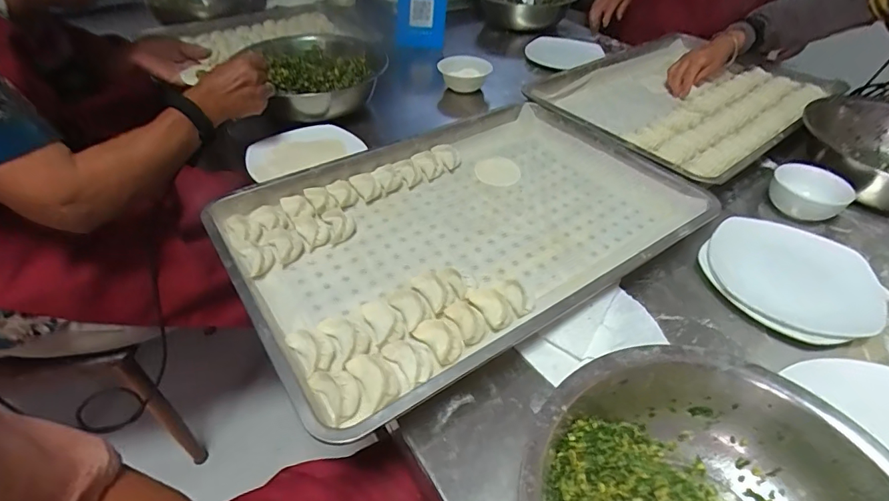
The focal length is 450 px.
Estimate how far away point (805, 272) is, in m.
0.530
